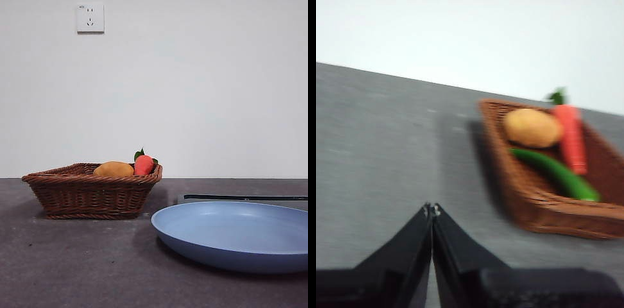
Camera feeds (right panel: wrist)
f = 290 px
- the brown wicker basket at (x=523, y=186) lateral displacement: Right 9.1 centimetres.
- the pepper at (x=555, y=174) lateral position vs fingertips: Right 16.3 centimetres.
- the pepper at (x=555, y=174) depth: 38.6 centimetres.
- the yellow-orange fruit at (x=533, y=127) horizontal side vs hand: Right.
